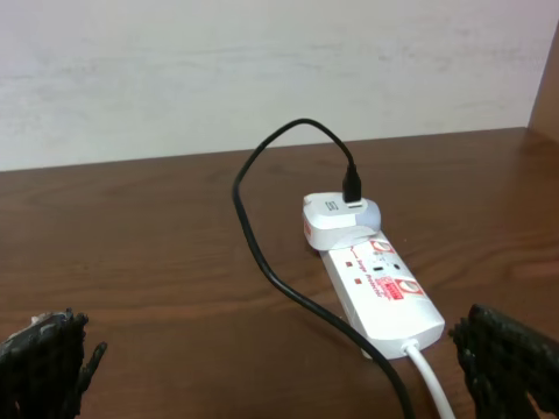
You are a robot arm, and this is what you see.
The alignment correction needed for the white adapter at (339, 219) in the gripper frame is 67 mm right and 79 mm down.
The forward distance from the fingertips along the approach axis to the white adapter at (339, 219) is 233 mm.
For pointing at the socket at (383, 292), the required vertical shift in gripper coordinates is down.
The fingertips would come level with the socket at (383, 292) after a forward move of 172 mm.
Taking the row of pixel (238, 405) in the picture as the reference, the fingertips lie above it.
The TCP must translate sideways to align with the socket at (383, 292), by 94 mm right.
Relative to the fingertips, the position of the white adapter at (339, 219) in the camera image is higher.
